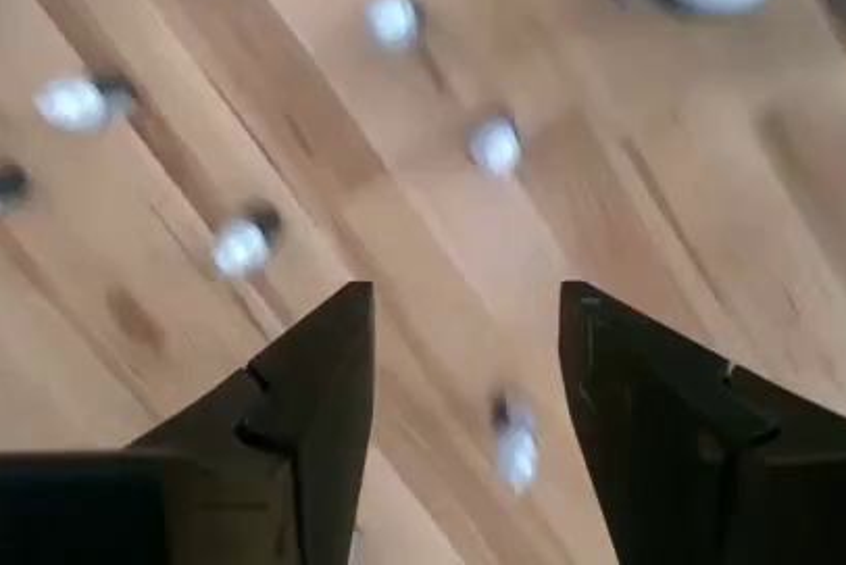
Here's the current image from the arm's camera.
Q1. In the wrist camera image, does the tiny white-capped bottle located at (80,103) need to be moved right or left to be at the white cap located at (492,144)?
A1. right

Q2. Would the tiny white-capped bottle be narrow enough to fit between fingers spread 4 cm apart? (Y/N)
A2. Y

